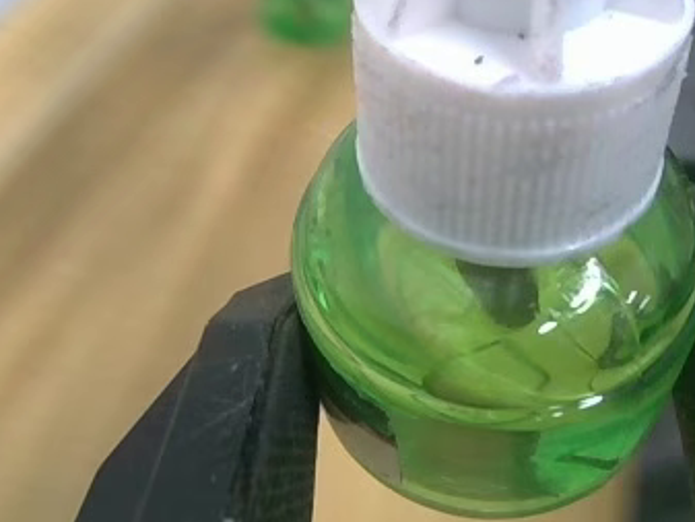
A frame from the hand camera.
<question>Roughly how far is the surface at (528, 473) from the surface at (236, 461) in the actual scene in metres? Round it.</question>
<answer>0.03 metres</answer>
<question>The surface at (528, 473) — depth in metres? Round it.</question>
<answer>0.08 metres</answer>
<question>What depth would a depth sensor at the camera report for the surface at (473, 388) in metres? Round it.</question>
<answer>0.07 metres</answer>
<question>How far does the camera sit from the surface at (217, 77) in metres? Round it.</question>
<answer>0.32 metres</answer>
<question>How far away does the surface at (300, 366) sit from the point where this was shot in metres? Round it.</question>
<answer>0.08 metres</answer>
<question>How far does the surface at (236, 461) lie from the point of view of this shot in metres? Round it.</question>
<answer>0.06 metres</answer>
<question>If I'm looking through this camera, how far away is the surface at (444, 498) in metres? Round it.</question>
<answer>0.08 metres</answer>
